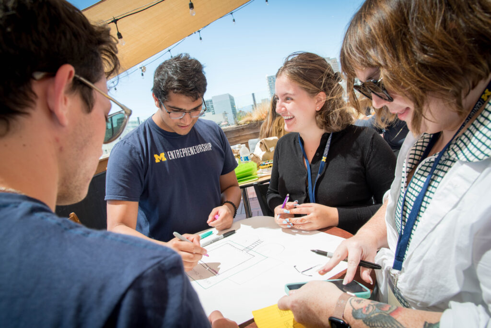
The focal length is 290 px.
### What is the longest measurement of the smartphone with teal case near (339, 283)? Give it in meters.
around 0.147 m

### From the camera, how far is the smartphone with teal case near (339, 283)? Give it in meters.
around 0.531 m

